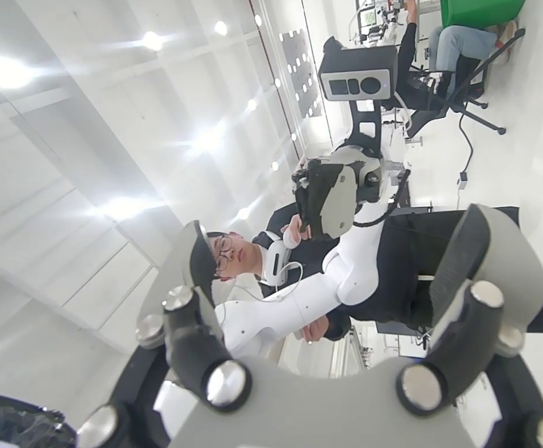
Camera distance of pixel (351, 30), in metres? Roughly 4.878 m.
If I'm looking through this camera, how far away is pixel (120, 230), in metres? Roughly 3.785 m.
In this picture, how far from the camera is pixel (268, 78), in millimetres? Roughly 5574 mm.
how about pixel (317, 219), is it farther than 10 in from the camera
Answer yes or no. No.
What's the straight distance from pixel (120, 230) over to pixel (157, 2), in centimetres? Roughly 329.7 cm.
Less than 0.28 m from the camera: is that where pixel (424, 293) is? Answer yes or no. No.
